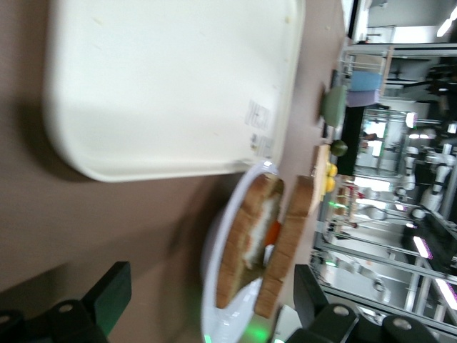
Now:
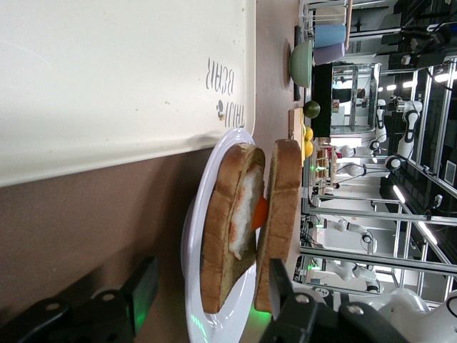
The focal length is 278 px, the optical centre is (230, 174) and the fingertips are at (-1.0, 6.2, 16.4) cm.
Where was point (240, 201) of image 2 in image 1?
[258, 220]
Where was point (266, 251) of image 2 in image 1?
[272, 264]
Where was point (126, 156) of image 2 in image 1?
[181, 171]
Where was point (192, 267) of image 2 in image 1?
[214, 264]
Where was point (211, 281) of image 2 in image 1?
[223, 281]
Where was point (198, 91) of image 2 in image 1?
[239, 125]
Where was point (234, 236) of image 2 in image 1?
[248, 248]
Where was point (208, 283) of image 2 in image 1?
[221, 282]
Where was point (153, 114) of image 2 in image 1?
[204, 142]
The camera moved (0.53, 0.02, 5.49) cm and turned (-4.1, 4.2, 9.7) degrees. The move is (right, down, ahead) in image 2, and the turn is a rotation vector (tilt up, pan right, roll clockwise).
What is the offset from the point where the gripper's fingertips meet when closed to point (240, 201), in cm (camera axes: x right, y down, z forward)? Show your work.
Same point in image 1: (258, 220)
Lens distortion: small
Without the rotation = (258, 220) rotated by (4.1, -4.2, -9.7) degrees = (243, 196)
Parallax in y = 196 - 201 = -5 px, too small to triangulate
Estimated depth ≈ 23.5 cm
Right of the camera = (x - centre x) × depth / focal length = (240 - 230) × 23.5 / 278 = 0.8 cm
Down from the camera = (y - centre y) × depth / focal length = (201 - 174) × 23.5 / 278 = 2.3 cm
Offset = (right, down, depth) - fingertips = (0.8, 2.3, 23.5) - (-1.0, 6.2, 16.4) = (1.8, -3.9, 7.1) cm
Is that point where the fingertips would close? no
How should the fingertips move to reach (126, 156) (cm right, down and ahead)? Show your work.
Same point in image 1: (181, 171)
Lens distortion: small
Without the rotation = (181, 171) rotated by (4.1, -4.2, -9.7) degrees = (158, 161)
Parallax in x = 158 - 126 = 32 px
Pixels from centre = 158 - 230 = -72 px
Depth = (focal length × move right - pixels from centre × move ahead) / parallax = (278 × 0.53 - (-72) × 5.49) / 32 = (147.34 - (-395.28)) / 32 = 542.62 / 32 = 17.0 cm
Right of the camera = (x - centre x) × depth / focal length = (126 - 230) × 17.0 / 278 = -6.4 cm
Down from the camera = (y - centre y) × depth / focal length = (156 - 174) × 17.0 / 278 = -1.1 cm
Offset = (right, down, depth) - fingertips = (-6.4, -1.1, 17.0) - (-1.0, 6.2, 16.4) = (-5.4, -7.3, 0.6) cm
Is that point where the fingertips would close? no
